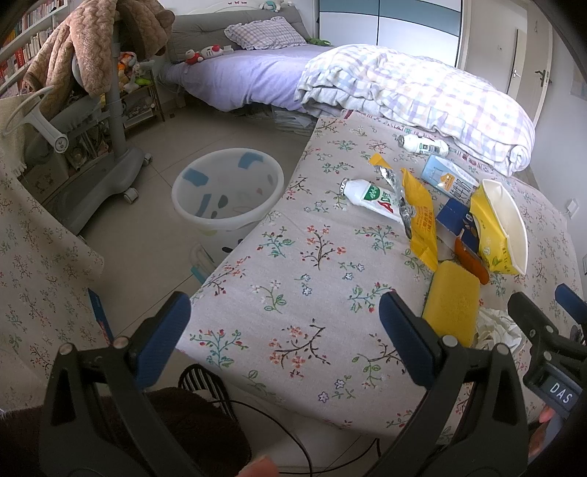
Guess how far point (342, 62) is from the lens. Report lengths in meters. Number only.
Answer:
0.469
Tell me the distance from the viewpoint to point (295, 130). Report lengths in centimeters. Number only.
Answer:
104.3
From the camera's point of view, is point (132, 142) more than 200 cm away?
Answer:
no
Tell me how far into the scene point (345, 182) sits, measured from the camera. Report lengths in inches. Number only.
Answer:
12.3
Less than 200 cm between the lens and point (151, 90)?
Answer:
yes
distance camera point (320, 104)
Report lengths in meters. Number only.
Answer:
0.601
